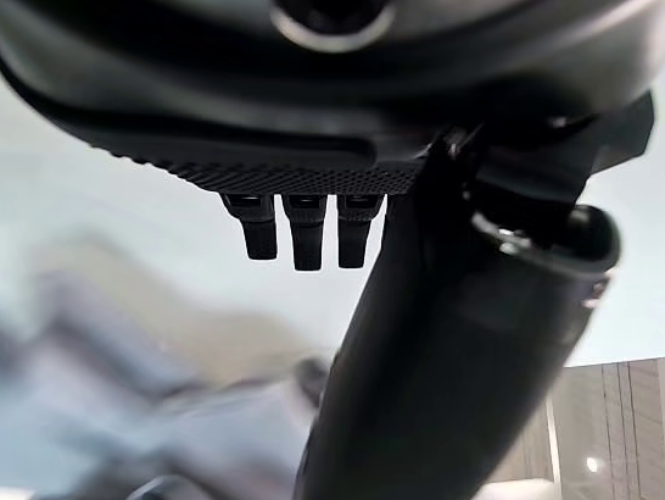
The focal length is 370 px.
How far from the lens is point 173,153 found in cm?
6.6

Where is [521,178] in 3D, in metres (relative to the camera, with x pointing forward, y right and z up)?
(0.062, 0.032, 0.012)

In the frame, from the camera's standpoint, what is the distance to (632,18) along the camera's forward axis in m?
0.047

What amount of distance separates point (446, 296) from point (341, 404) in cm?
4.3

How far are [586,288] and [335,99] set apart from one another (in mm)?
51

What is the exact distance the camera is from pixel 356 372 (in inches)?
3.33

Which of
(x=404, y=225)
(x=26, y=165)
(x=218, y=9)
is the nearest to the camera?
(x=218, y=9)

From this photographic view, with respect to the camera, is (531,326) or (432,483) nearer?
(531,326)

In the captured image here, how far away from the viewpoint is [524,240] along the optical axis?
0.060 metres

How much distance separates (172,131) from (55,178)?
0.313 metres

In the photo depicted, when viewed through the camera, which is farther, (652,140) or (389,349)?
(652,140)

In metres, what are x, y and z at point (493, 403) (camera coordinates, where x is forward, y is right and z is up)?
(0.074, 0.033, -0.031)

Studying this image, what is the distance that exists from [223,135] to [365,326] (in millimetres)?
48

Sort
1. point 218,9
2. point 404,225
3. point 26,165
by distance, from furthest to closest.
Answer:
point 26,165 > point 404,225 > point 218,9

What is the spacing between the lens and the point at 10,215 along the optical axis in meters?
0.302

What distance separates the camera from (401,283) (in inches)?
2.84

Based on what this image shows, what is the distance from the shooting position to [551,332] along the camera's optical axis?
0.210 feet

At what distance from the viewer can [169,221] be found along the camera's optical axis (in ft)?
1.009

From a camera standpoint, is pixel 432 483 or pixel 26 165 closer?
pixel 432 483

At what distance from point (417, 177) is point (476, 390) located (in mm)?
44

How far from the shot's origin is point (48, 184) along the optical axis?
0.302 m

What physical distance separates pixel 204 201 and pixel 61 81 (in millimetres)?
261

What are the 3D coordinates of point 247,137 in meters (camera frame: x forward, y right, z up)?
(0.065, -0.015, 0.019)
